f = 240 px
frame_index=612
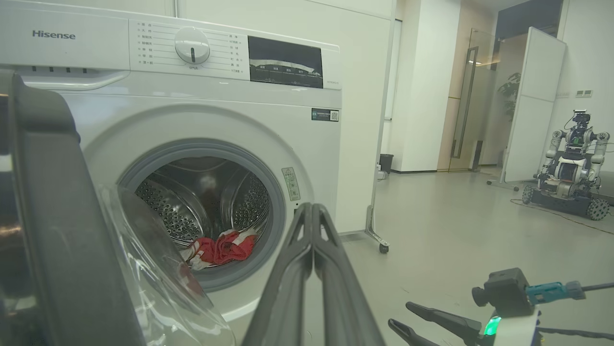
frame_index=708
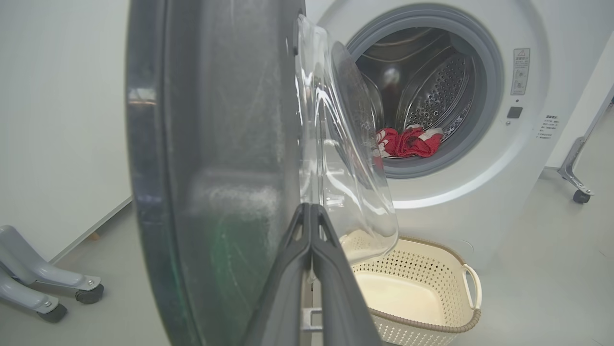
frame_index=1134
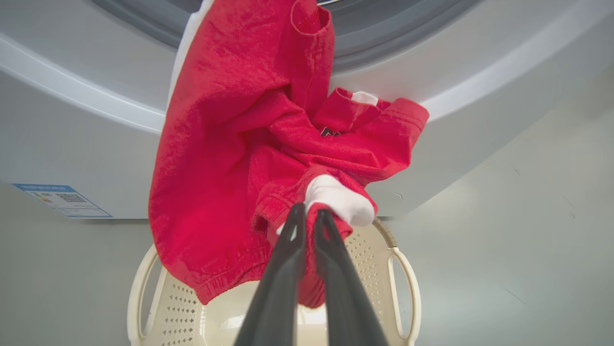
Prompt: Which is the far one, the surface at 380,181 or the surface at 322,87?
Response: The surface at 380,181.

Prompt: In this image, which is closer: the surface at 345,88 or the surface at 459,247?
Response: The surface at 345,88.

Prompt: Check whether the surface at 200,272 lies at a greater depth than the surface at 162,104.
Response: No.

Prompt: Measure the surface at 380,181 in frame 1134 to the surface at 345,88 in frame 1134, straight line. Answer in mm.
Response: About 173 mm.

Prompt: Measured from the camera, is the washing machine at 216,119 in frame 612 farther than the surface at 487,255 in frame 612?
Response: No.

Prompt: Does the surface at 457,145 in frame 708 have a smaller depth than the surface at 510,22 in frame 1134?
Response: No.

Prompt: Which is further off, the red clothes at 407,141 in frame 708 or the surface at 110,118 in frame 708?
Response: The surface at 110,118 in frame 708.

